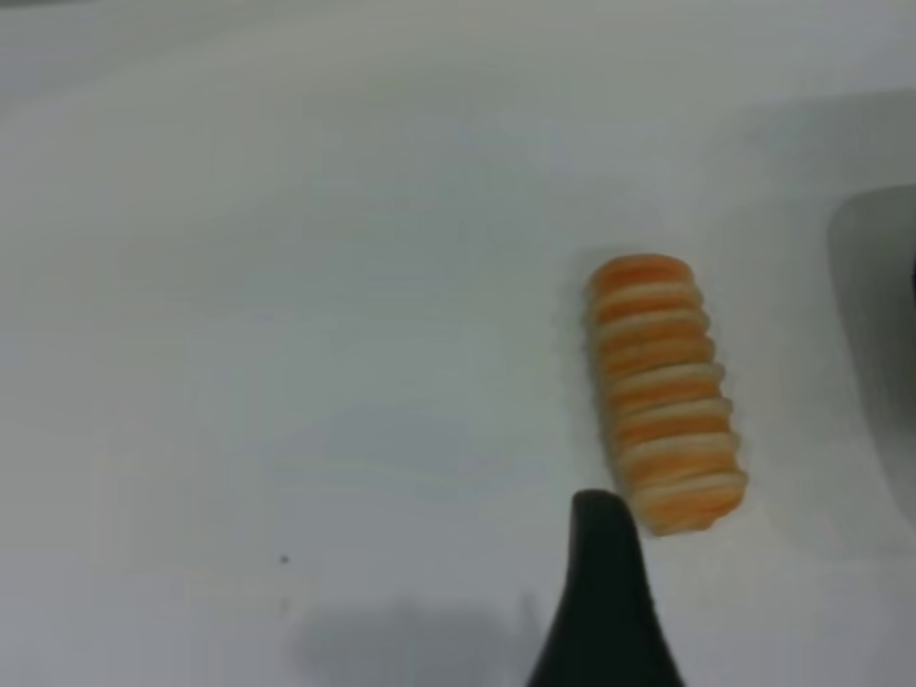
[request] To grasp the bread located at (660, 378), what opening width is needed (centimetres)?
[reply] ~6.0 centimetres
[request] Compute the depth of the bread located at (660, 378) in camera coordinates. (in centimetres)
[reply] ~44.5 centimetres
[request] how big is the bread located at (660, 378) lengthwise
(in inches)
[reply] ~5.8 inches
